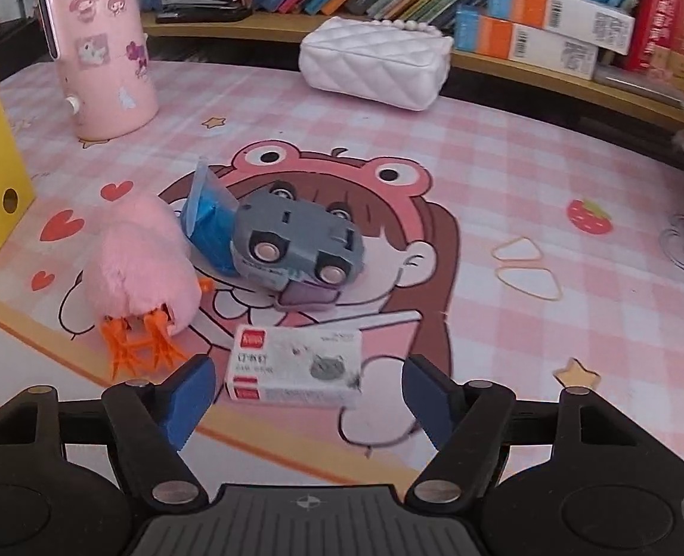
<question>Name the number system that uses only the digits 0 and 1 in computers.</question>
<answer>The binary system</answer>
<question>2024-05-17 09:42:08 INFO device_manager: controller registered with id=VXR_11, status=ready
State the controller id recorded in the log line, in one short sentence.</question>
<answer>The controller id is VXR_11.</answer>
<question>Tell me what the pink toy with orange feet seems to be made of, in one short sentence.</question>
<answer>It seems to be made of soft, fuzzy plush fabric.</answer>
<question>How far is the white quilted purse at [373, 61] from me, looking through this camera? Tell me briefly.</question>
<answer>Roughly 32.2 centimetres.</answer>
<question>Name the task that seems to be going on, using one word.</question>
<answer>Grasping</answer>
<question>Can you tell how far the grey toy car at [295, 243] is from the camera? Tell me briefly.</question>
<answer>Maybe 18.2 centimetres.</answer>
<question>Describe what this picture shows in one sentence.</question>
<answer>A robot gripper is over a pink checked, cartoon-printed surface holding a fuzzy pink toy, an upside-down grey toy car, a blue packet and a small white box, with a white quilted purse and a shelf of books behind them.</answer>
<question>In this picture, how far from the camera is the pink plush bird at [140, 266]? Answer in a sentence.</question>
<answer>It's about 15.3 centimetres away.</answer>
